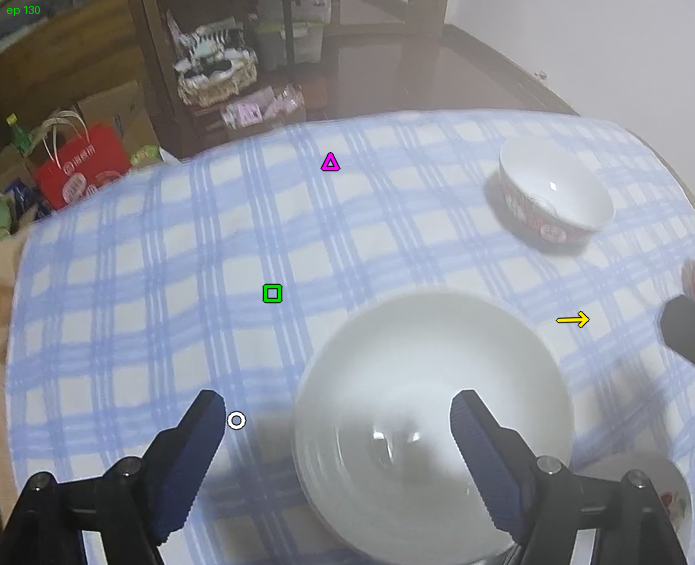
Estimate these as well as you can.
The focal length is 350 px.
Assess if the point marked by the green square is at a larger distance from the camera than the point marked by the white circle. yes
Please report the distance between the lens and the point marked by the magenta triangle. about 29.3 cm
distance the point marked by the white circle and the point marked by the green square about 9.0 cm
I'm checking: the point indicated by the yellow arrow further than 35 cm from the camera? no
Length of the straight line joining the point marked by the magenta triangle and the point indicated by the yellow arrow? about 25.2 cm
